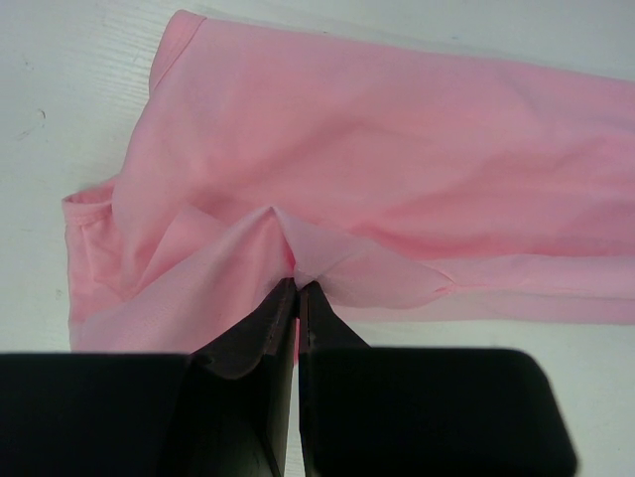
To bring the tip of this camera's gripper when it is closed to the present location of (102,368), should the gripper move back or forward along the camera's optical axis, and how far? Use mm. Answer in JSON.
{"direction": "back", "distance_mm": 116}

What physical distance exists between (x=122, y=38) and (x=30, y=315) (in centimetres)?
17.5

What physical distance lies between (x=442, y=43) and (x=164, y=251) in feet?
0.704

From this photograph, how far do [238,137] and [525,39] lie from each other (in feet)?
0.666

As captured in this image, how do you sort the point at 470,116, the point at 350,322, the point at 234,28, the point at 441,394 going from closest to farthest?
1. the point at 441,394
2. the point at 234,28
3. the point at 470,116
4. the point at 350,322

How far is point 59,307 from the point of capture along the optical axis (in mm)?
237

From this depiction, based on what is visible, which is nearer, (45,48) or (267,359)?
(267,359)

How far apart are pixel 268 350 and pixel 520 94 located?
236mm

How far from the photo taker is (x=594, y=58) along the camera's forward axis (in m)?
0.265

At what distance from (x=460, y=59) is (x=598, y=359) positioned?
24.7 centimetres

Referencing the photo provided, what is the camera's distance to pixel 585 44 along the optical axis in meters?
0.262

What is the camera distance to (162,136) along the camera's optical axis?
20.7cm

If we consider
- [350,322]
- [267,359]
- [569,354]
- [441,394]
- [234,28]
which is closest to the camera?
[441,394]

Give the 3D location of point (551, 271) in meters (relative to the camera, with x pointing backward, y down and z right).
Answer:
(-0.247, 0.017, 0.153)

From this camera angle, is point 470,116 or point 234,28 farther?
point 470,116

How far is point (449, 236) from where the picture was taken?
0.240m

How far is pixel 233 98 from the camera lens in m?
0.212

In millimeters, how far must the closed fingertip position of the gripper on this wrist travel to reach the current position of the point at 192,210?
94

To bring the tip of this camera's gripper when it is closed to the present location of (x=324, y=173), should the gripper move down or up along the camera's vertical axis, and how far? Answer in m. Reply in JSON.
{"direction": "up", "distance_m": 0.059}

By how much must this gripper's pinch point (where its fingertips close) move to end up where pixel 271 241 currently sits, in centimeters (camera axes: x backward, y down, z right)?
(-1.7, -1.8, -1.2)

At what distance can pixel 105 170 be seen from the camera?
0.229 metres

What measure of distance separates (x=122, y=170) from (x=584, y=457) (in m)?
0.399

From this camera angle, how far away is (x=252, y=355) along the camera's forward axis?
0.255 feet

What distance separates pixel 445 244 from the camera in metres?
0.241

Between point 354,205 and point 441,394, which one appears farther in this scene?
point 354,205

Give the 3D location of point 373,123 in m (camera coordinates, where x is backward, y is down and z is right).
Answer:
(-0.227, -0.071, 0.035)

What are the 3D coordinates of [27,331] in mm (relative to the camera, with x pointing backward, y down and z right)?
(-236, 53, -176)
